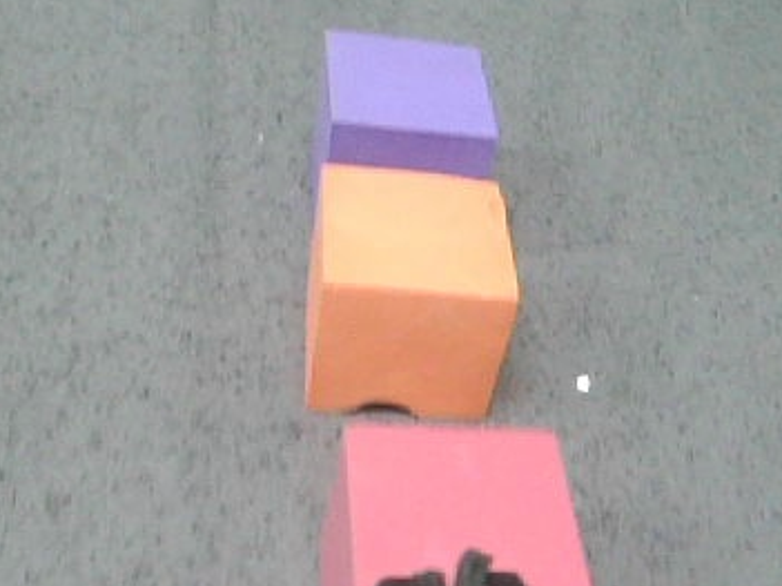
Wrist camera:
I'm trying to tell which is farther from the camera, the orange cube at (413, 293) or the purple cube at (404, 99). The purple cube.
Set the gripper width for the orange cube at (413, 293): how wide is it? ~64 millimetres.
